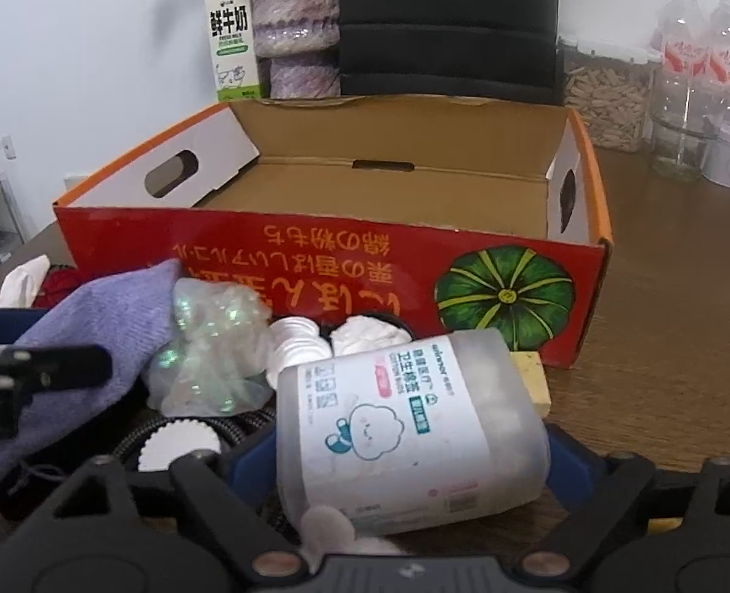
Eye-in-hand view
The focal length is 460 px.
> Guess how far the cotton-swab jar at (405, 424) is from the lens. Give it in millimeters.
138 mm
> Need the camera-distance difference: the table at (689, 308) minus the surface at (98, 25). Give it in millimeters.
-528 mm
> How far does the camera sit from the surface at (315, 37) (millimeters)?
516 mm
